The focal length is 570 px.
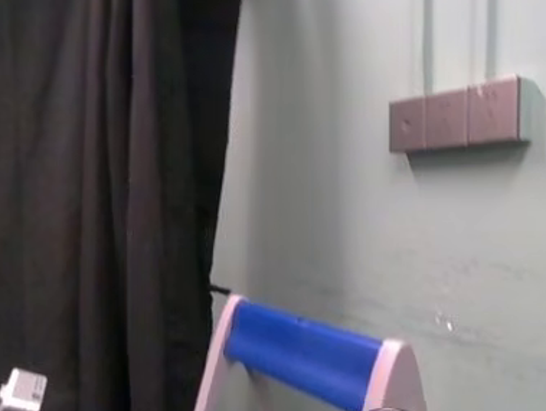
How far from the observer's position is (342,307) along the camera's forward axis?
113.3cm

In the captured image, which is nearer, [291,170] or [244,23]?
[291,170]

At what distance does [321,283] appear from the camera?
119.3 cm

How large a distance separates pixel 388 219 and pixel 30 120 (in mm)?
775

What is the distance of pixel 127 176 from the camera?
1126 millimetres

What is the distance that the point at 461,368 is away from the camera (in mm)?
865

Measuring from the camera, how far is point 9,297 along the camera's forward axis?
49.49 inches

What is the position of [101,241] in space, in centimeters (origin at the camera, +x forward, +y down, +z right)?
(115.5, 7.2, -32.9)

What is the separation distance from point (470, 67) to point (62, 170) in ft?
2.733

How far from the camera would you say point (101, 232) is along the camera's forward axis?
115.7 centimetres

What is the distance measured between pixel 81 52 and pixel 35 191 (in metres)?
0.300

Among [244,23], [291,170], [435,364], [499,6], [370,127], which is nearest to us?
[499,6]

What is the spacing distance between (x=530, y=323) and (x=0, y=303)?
1.054 meters

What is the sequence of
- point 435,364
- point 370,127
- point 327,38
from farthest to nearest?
point 327,38 → point 370,127 → point 435,364

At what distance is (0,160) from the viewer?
49.41 inches

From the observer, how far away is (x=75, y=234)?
1.219m

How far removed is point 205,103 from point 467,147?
2.157 ft

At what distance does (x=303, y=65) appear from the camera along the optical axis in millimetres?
1264

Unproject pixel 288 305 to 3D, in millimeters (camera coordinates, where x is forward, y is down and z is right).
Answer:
(1303, 229, 38)

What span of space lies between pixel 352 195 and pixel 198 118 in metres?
0.410

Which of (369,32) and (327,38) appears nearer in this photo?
(369,32)

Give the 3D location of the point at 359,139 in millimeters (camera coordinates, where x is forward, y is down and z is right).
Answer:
(1097, -128, 168)
